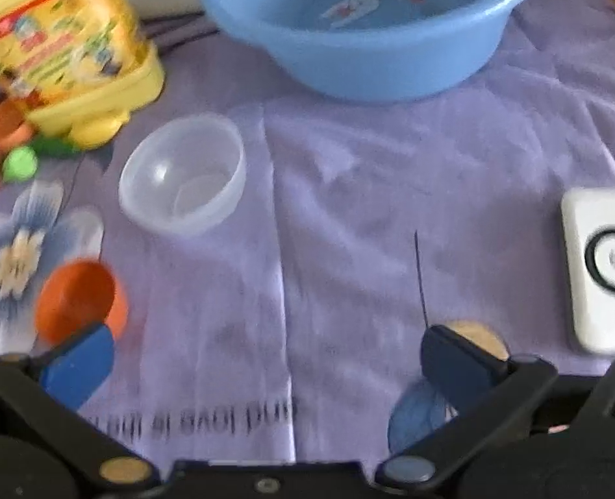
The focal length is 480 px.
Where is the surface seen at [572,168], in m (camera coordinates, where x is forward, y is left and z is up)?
(0.279, -0.175, 0.049)

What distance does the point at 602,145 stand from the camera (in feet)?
0.92

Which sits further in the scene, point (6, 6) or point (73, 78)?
point (73, 78)

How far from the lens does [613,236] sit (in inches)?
9.10

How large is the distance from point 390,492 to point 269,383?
21.1 centimetres

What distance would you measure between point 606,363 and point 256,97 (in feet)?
1.06

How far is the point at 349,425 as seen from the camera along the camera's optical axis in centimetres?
23.6

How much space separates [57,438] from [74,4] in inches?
14.59

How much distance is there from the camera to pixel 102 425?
0.868 ft

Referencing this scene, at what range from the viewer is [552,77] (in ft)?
1.05

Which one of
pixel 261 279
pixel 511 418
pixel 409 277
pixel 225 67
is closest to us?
pixel 511 418

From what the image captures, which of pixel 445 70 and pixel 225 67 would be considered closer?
pixel 445 70

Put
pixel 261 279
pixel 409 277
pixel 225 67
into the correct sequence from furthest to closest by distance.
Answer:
pixel 225 67 > pixel 261 279 > pixel 409 277

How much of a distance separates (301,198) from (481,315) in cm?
14.1

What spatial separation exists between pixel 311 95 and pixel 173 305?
0.635 ft

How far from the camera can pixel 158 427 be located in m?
0.26

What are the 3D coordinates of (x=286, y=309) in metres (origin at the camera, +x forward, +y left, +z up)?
(0.281, 0.012, -0.035)

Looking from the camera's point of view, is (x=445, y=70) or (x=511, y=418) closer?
(x=511, y=418)

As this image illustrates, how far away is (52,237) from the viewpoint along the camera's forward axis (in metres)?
0.36

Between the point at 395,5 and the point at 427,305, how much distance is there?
28.7cm

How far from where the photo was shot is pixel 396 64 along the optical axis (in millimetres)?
288

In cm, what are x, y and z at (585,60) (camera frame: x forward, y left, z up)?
(32.0, -22.9, 14.6)

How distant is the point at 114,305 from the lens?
27.0 cm
